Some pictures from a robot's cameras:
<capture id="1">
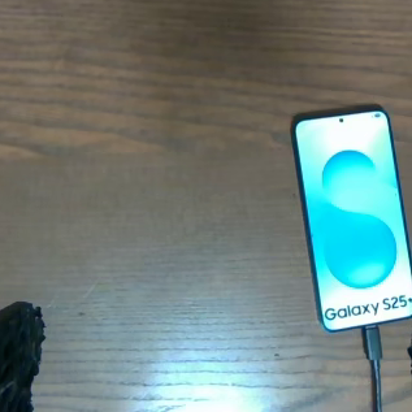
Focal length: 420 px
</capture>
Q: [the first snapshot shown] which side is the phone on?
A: Right
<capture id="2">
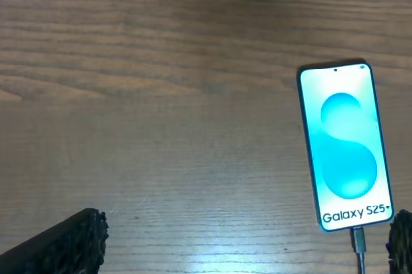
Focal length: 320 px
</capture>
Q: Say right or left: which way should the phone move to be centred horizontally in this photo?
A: Left
